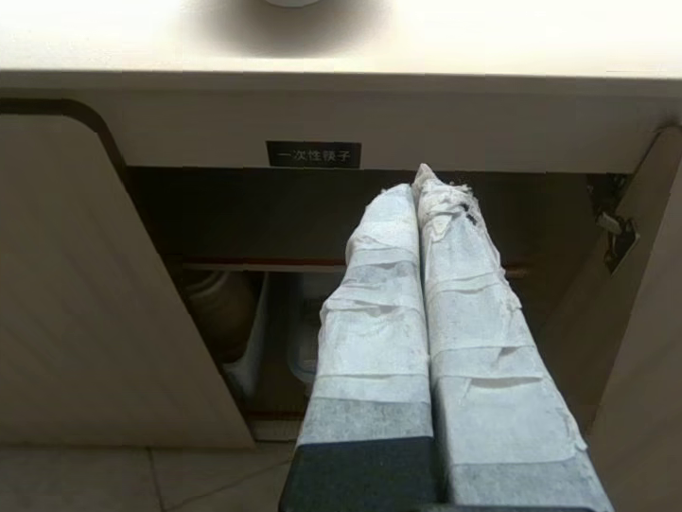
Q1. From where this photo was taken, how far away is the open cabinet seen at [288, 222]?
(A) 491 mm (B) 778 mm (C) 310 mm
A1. B

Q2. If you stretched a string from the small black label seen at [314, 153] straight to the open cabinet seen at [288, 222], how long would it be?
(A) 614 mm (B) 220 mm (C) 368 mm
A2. C

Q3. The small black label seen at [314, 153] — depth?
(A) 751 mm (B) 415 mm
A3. B

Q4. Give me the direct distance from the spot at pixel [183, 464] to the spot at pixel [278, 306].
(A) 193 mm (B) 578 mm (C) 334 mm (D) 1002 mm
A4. C

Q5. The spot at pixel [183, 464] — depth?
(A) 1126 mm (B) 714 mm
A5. A

